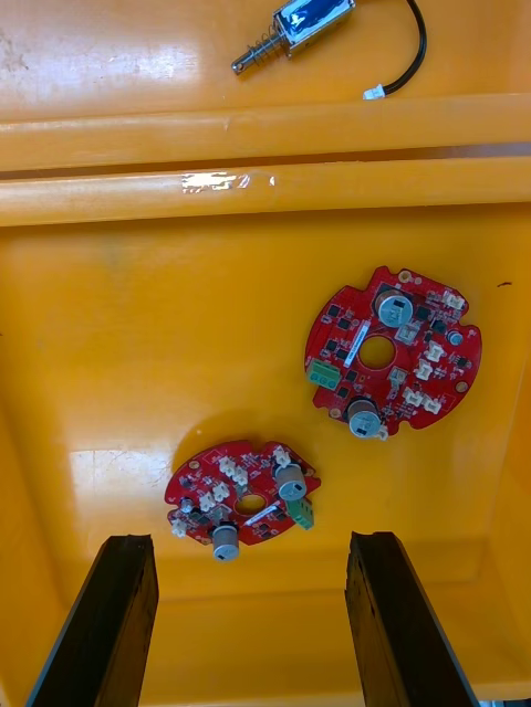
Before I do anything, I need to know how wide the circuit board @ column 434, row 361 is.
around 9.1 cm
